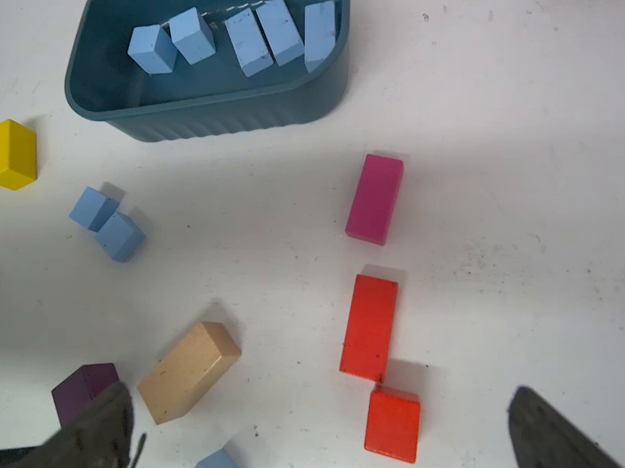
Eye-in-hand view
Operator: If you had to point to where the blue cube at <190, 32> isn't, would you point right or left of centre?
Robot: right
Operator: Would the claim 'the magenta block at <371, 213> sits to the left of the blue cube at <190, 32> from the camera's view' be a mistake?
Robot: yes
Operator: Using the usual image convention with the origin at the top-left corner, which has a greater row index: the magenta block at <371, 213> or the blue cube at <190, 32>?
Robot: the magenta block
